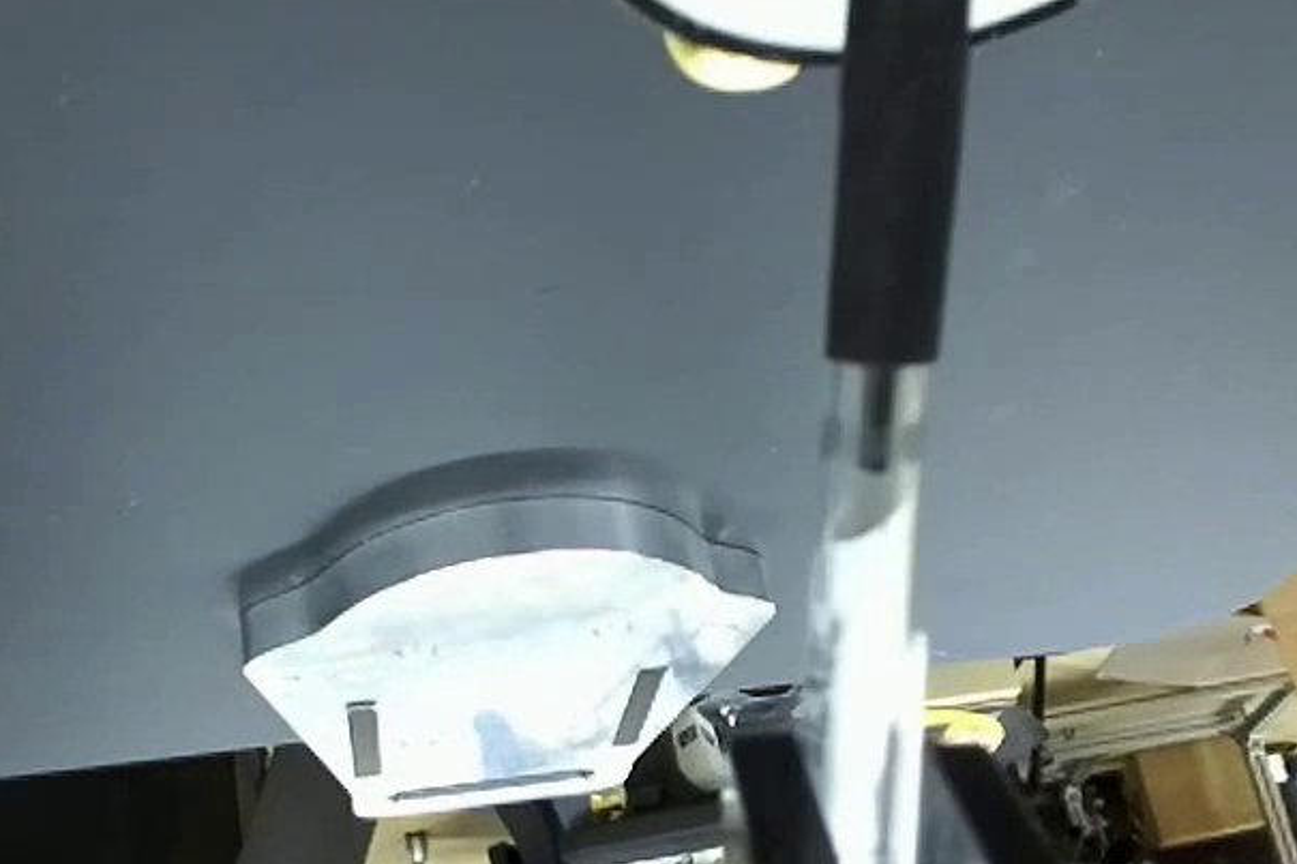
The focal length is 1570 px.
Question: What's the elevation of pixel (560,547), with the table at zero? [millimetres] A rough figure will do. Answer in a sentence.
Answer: Relative to the table, the height of pixel (560,547) is 17 mm.

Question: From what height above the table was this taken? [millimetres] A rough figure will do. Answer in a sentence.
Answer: The lens's height over the table is 215 mm.

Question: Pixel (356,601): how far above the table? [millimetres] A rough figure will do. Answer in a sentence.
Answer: Relative to the table, the height of pixel (356,601) is 20 mm.

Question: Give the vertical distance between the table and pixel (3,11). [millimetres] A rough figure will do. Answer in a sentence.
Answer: Relative to the table, the height of pixel (3,11) is 0 mm.

